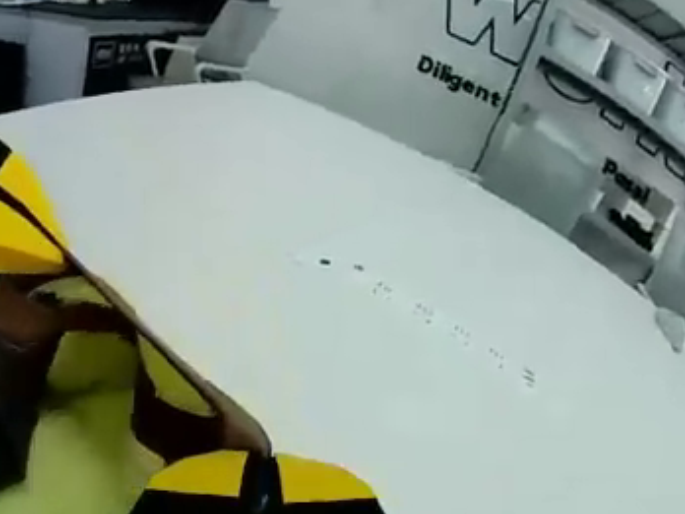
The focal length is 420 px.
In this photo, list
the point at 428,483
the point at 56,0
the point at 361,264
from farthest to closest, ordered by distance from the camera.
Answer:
the point at 56,0 → the point at 361,264 → the point at 428,483

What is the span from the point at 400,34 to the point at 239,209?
230.4cm

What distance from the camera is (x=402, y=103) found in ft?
7.926

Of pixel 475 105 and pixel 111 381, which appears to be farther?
pixel 475 105

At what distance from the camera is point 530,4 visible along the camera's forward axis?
194.8 cm

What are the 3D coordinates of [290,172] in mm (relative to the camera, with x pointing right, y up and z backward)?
(-65, 110, -529)

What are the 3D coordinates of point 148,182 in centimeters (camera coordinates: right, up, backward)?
(-19.3, 7.7, -38.3)

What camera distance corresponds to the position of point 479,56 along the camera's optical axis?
85.68 inches

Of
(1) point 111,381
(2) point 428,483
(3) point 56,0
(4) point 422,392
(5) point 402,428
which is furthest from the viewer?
(3) point 56,0

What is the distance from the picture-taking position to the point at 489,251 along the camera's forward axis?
0.575 meters

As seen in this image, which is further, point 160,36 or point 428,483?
point 160,36

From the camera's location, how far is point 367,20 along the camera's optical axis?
225.5 centimetres

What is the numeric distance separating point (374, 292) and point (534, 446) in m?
0.196

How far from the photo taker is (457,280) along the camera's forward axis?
1.498 feet

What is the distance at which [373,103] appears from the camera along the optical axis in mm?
2464

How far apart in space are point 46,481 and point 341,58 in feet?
8.631

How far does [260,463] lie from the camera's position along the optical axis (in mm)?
98

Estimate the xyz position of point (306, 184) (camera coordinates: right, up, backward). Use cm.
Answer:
(-4.4, 9.1, -51.4)

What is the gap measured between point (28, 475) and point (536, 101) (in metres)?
2.619

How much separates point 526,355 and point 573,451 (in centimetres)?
11.6

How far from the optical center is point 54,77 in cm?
158.5

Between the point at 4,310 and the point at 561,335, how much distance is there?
0.533m
